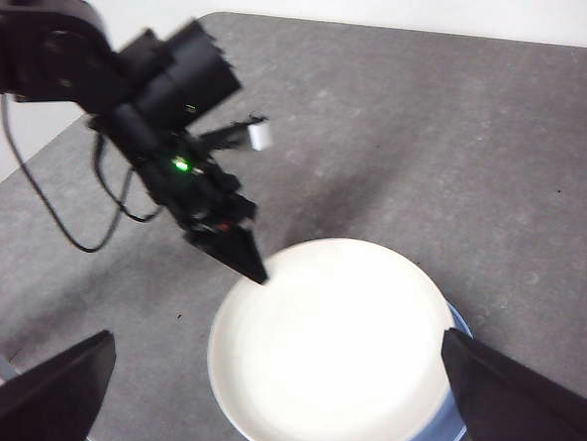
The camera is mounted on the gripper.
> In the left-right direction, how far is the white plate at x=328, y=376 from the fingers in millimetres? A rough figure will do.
Right by 40 millimetres
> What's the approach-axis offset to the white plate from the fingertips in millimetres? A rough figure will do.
Approx. 190 millimetres
